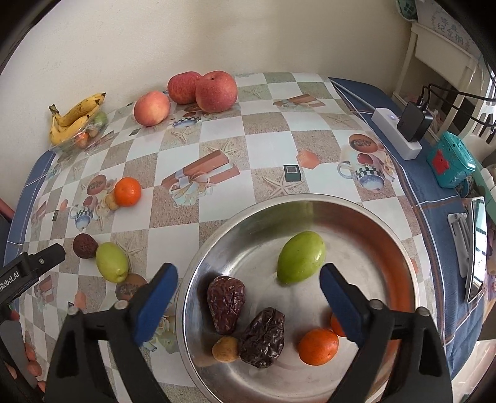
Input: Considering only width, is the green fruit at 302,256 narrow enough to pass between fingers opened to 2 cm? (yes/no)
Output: No
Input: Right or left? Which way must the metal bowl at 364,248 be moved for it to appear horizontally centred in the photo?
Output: Left
